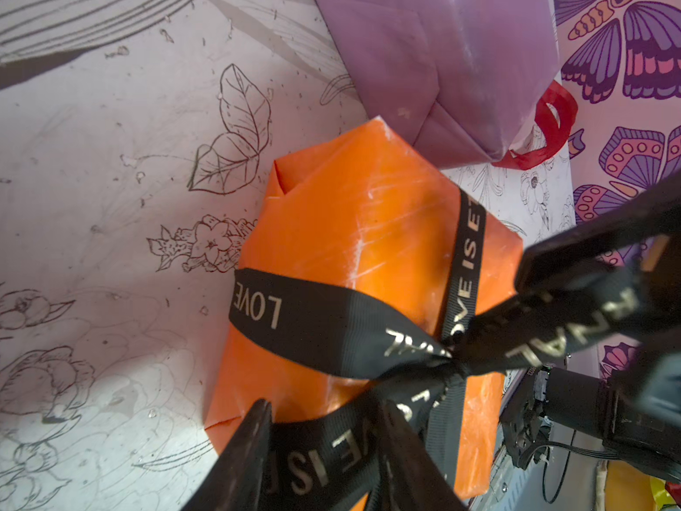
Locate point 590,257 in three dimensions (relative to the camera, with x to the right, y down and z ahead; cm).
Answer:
(7.9, 0.1, 9.6)

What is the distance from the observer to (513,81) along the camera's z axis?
6.98 inches

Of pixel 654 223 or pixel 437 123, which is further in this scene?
pixel 437 123

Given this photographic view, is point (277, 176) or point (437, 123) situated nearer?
point (277, 176)

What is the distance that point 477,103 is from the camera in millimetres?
160

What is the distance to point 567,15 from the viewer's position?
19.08 inches

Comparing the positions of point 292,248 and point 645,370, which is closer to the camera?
point 645,370

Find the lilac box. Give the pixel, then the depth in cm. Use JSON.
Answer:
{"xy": [443, 62], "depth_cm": 15.5}

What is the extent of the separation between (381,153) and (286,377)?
7.9 cm

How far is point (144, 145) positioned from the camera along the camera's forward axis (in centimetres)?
12.4

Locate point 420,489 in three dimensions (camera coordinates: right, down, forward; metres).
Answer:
(0.017, 0.048, 0.066)

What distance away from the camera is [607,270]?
0.312 feet

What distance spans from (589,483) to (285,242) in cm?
79.5

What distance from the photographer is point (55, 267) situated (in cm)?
10.6

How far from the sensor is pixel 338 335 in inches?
3.65

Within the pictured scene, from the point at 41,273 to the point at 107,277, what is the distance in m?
0.020

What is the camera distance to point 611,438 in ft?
1.069

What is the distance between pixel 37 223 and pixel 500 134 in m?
0.219
